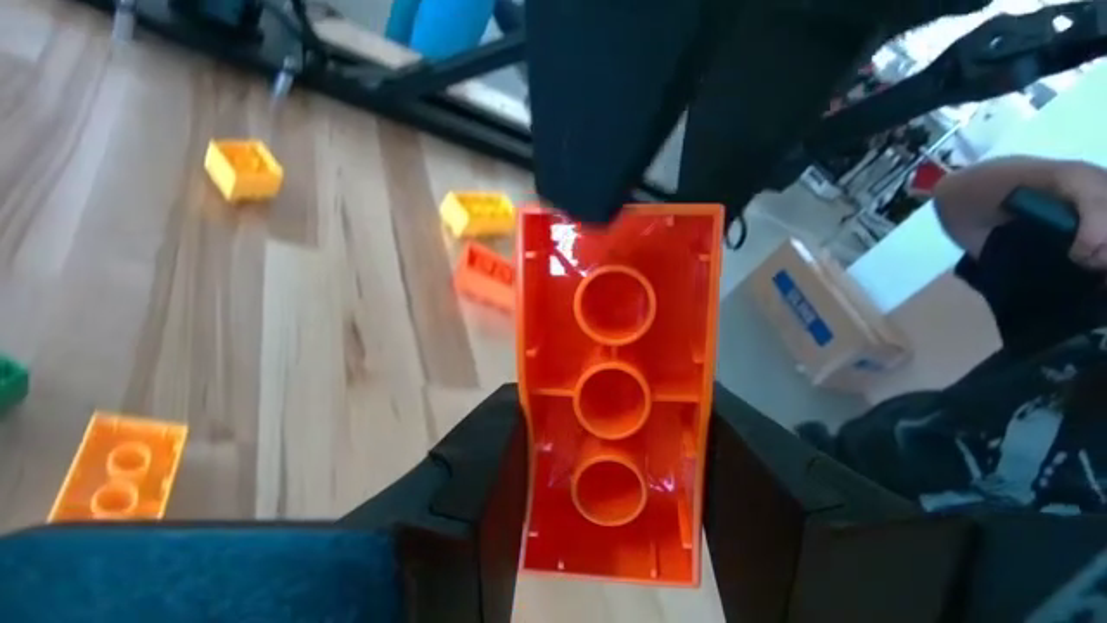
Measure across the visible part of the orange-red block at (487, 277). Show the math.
True size ≈ 3.8 cm
Opposite edges: (478, 302), (497, 255)
Apparent size = sqrt((497 - 478)^2 + (302 - 255)^2) = 51 px
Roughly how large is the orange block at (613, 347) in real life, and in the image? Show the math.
True size ≈ 6.2 cm
Opposite edges: (600, 579), (621, 214)
Apparent size = sqrt((621 - 600)^2 + (579 - 214)^2) = 366 px
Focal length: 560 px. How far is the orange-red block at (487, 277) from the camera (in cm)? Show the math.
Depth = focal length * true size / apparent size = 560 * 3.8 / 51 = 41.7 cm
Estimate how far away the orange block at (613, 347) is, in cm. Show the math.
Depth = focal length * true size / apparent size = 560 * 6.2 / 366 = 9.5 cm
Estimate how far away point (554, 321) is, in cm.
9.4
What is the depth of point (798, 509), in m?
0.062
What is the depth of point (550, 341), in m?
0.095
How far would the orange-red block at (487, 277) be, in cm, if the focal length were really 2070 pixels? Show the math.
Depth = focal length * true size / apparent size = 2070 * 3.8 / 51 = 154.2 cm
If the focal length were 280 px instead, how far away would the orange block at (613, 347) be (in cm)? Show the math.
Depth = focal length * true size / apparent size = 280 * 6.2 / 366 = 4.7 cm
